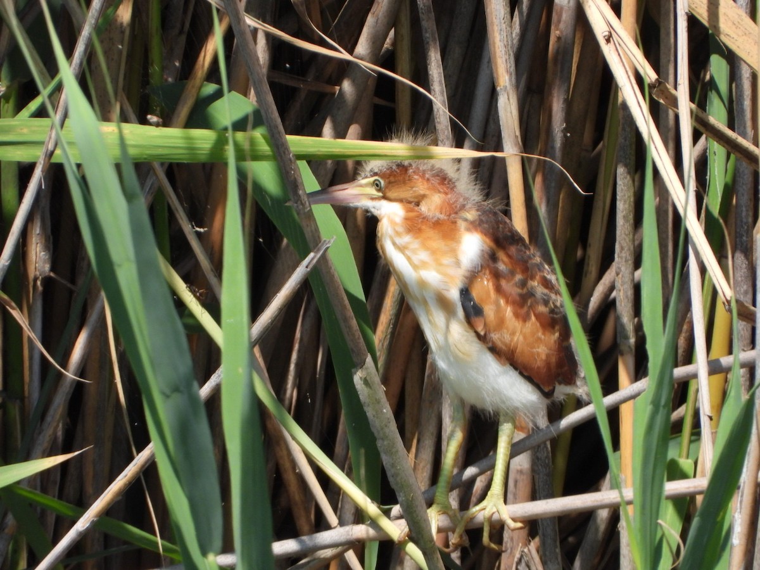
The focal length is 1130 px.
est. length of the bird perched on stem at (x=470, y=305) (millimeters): 230
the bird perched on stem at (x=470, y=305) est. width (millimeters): 80
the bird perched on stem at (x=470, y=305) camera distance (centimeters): 64.4
